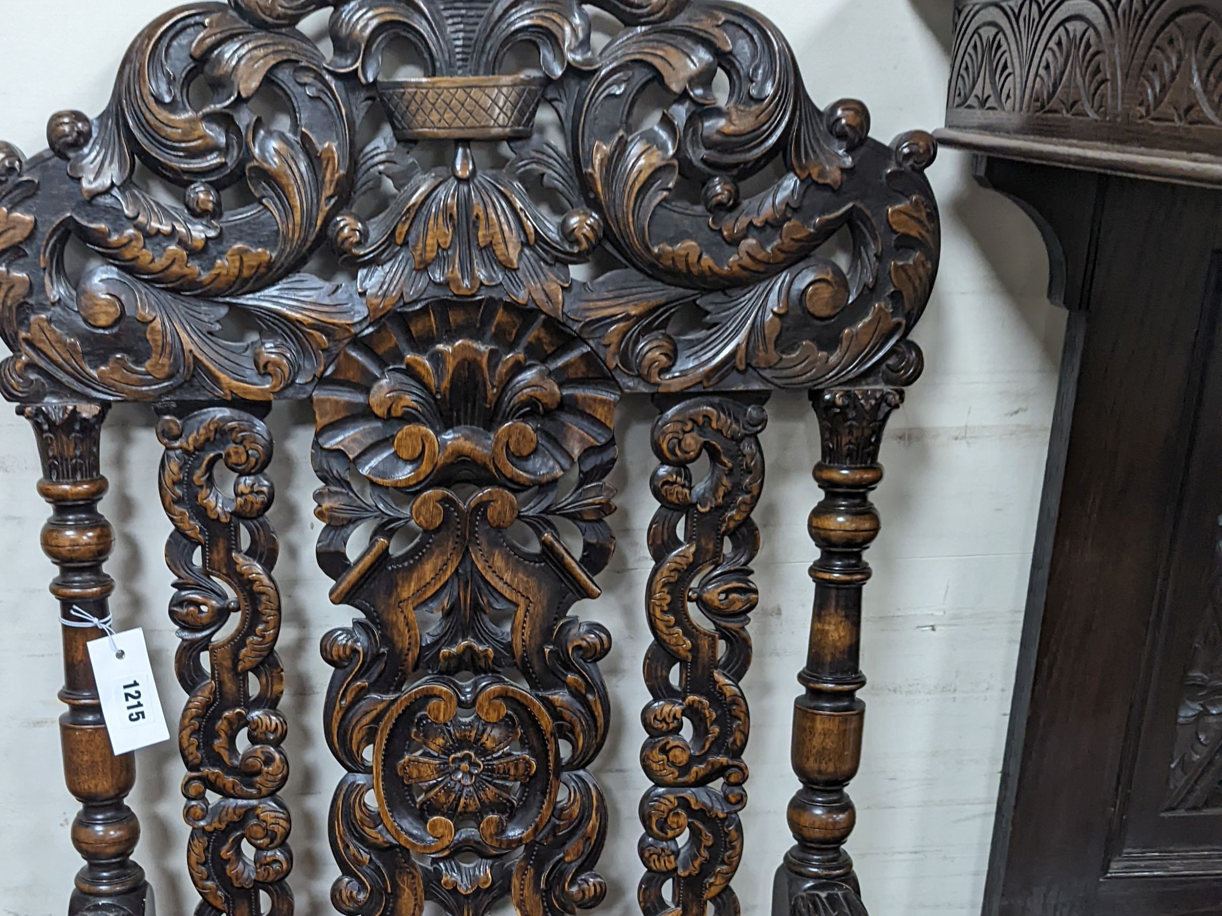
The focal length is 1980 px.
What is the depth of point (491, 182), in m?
1.014
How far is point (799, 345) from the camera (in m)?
1.039
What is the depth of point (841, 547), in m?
1.075
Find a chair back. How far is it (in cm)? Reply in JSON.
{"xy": [463, 553], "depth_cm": 106.5}
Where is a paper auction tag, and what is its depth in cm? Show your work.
Location: (126, 691)
Edges: (114, 635), (141, 748)
Size in pixels = √((141 − 114)² + (748 − 635)²) = 116 px
True size ≈ 6.4 cm
Distance = focal length × true size ÷ size in pixels = 1980 × 6.4 ÷ 116 = 109.2 cm
